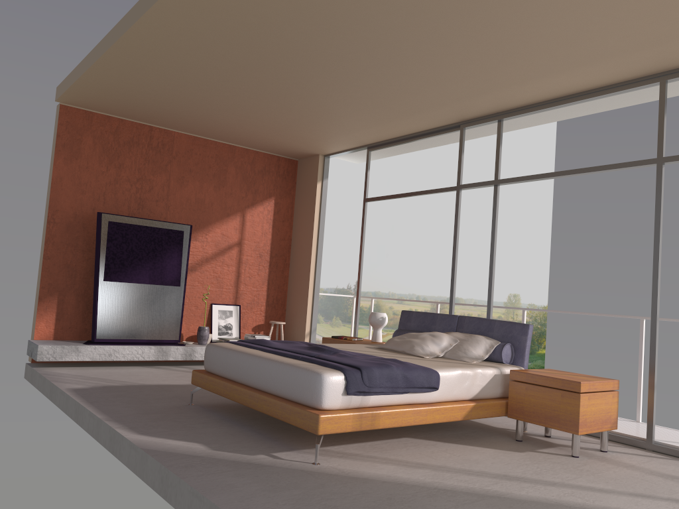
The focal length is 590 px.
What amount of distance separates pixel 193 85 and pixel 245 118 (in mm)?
1133

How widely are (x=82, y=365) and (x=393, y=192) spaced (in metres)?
19.9

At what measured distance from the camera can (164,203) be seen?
26.1 ft

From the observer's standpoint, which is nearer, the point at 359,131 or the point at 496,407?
the point at 496,407

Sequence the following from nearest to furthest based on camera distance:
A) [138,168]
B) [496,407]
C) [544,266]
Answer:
1. [496,407]
2. [138,168]
3. [544,266]

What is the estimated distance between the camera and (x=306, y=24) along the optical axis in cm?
460

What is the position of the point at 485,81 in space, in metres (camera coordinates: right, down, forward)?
(1.36, -1.62, 5.50)

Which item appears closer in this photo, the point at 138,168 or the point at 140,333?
the point at 140,333

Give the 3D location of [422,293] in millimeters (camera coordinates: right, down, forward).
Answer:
(3600, 1707, 25440)

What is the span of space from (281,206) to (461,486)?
623 centimetres

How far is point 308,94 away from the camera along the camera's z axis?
621cm

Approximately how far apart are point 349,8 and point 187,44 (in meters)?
1.65

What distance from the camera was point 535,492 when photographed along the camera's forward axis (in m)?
3.45

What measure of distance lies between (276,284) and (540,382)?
16.8 ft

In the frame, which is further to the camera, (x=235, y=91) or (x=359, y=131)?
(x=359, y=131)

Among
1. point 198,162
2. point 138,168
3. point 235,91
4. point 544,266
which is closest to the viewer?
point 235,91

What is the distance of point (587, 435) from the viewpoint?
5.21 metres

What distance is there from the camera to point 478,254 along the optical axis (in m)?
25.5

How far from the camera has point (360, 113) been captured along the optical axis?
265 inches

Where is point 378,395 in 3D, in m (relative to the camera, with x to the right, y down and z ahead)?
(0.27, 0.98, 4.07)

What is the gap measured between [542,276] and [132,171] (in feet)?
69.2

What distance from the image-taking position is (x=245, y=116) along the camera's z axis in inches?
283

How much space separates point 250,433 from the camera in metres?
4.35
